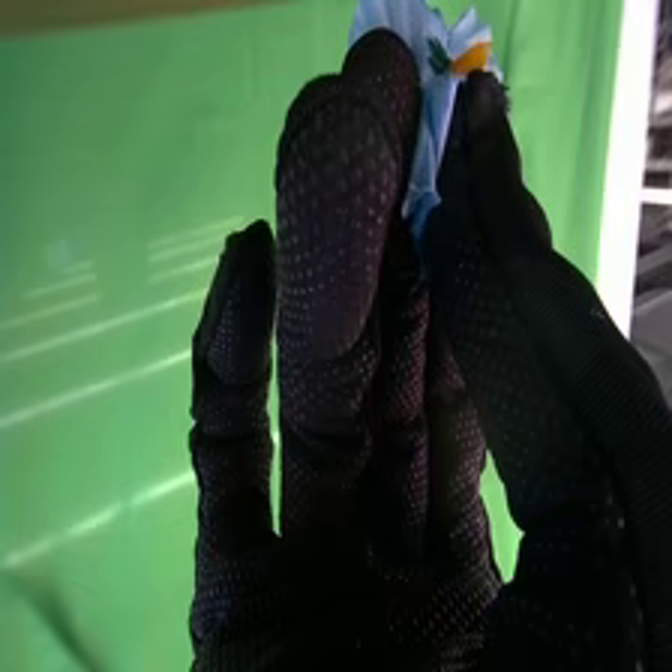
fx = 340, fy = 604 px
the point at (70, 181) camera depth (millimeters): 320
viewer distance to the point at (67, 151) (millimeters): 315
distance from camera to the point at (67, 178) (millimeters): 319
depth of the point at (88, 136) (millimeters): 319
